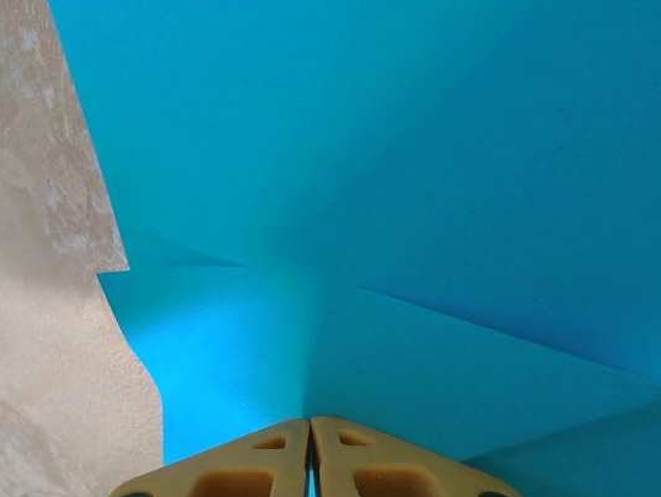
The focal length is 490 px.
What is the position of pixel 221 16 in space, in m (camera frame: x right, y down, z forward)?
(-0.015, -0.031, 0.066)

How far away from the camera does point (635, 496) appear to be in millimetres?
61

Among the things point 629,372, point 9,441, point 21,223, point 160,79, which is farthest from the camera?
point 9,441

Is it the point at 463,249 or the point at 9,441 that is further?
the point at 9,441

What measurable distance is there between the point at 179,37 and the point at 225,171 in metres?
0.020

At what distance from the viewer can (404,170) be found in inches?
2.40

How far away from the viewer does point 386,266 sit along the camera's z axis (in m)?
0.068

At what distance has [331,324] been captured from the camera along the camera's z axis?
78 mm

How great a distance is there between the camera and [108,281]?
0.108 meters

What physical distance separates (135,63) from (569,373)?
0.078 meters

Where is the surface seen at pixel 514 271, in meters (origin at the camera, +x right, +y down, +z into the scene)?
(0.022, 0.003, 0.059)

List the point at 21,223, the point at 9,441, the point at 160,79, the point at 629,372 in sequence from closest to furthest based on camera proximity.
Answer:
the point at 629,372, the point at 160,79, the point at 21,223, the point at 9,441

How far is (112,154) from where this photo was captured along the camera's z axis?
0.296 feet

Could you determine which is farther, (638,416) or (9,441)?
(9,441)

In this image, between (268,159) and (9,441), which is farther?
(9,441)

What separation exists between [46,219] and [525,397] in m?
0.111

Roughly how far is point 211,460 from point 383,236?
0.042 meters

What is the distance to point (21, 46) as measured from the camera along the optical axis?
0.304 ft

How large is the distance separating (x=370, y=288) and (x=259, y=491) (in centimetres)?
3.5

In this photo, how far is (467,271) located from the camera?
0.203 feet

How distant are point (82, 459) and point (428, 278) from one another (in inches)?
6.63

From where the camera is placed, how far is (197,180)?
0.081 m

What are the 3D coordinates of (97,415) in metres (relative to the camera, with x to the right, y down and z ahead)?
(-0.074, 0.053, 0.148)
